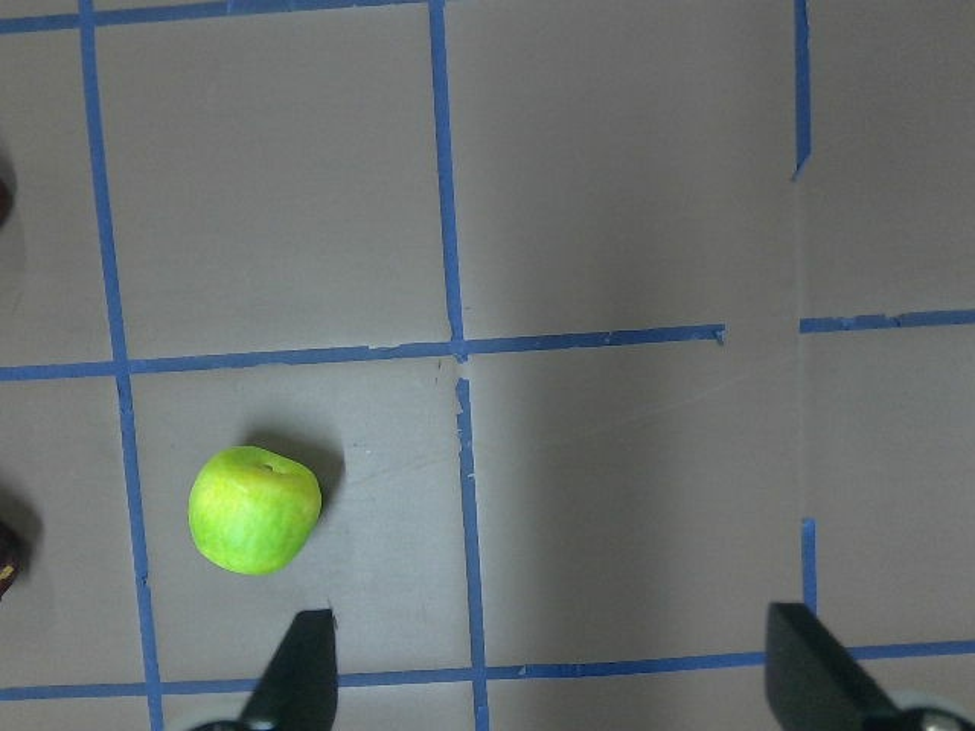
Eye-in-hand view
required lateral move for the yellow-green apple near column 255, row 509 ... Left
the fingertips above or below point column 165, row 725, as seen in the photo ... Above
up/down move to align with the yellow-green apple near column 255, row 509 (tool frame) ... 60 mm down
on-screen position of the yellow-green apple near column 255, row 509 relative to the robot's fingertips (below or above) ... Above
